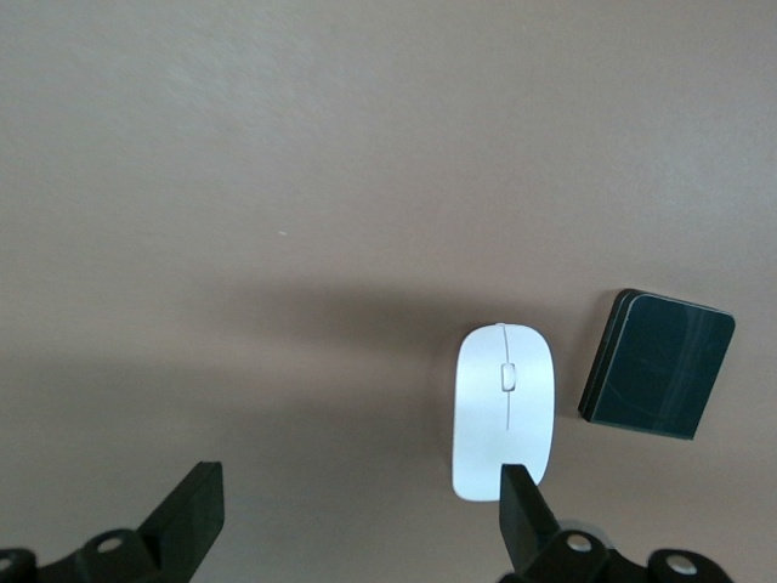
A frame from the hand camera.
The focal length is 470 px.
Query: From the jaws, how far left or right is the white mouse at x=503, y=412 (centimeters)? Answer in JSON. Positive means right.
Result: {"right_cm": 7.7}
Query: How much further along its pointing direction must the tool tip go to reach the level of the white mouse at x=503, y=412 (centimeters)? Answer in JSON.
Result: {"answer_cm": 11.6}
